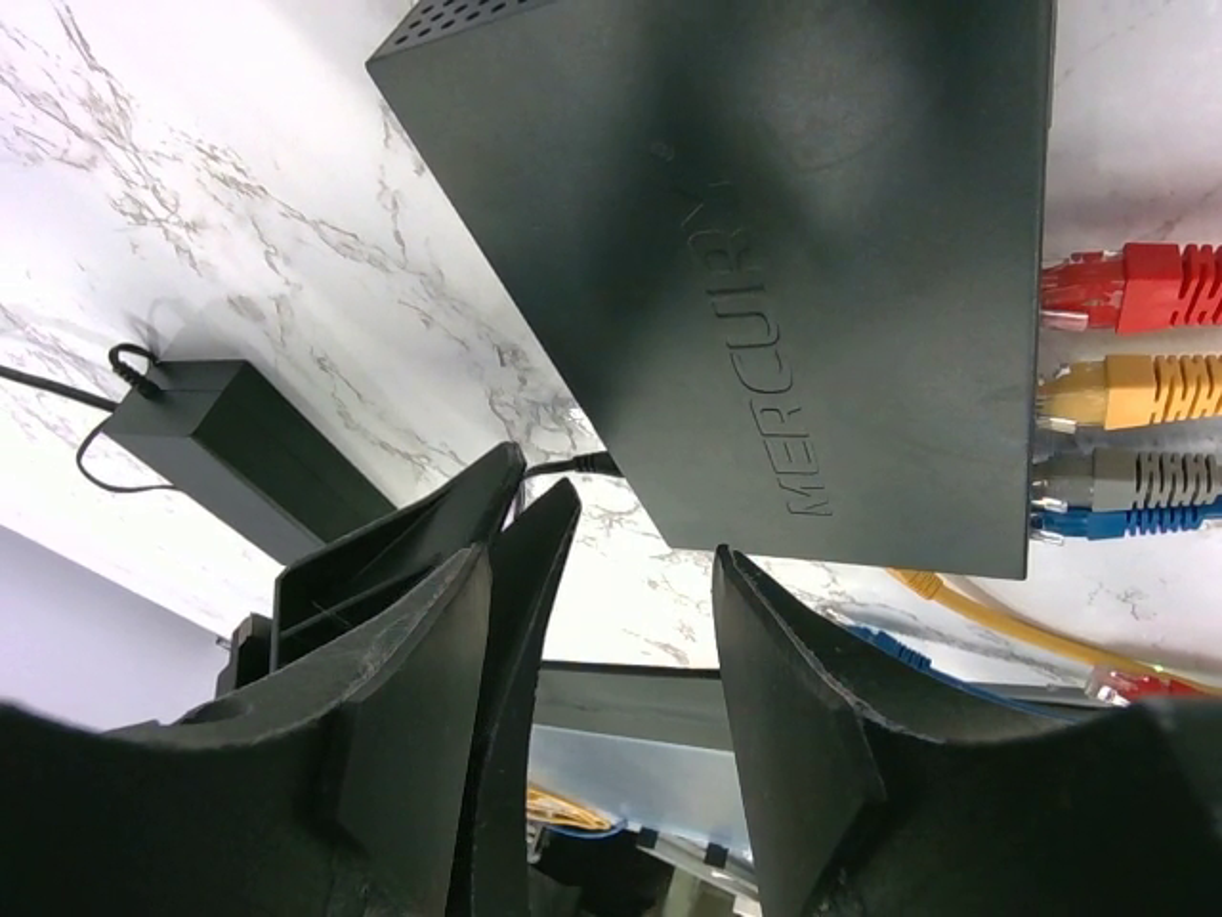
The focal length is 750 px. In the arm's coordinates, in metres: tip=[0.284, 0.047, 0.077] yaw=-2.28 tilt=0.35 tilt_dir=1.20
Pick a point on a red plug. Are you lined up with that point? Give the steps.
Red plug: at (1148, 287)
Spot straight below the gripper: (661, 396)
Error right in the picture ≈ 0.078 m
Error up in the picture ≈ 0.050 m
Picture right, in the arm's axes = (cos(yaw), sin(yaw)) = (cos(-2.28), sin(-2.28)) = (-0.651, -0.759)
Picture up, in the arm's axes = (-sin(yaw), cos(yaw)) = (0.759, -0.651)
Move = error right · picture right + error up · picture up = 0.078 · (-0.651, -0.759) + 0.050 · (0.759, -0.651) = (-0.013, -0.092) m
Goal = tip + move = (0.284, 0.047) + (-0.013, -0.092) = (0.271, -0.045) m
Length of the move = √((-0.013)² + (-0.092)²) = 0.093 m
Lined up (within 0.02 m)? 0.093 ≥ 0.02, so no
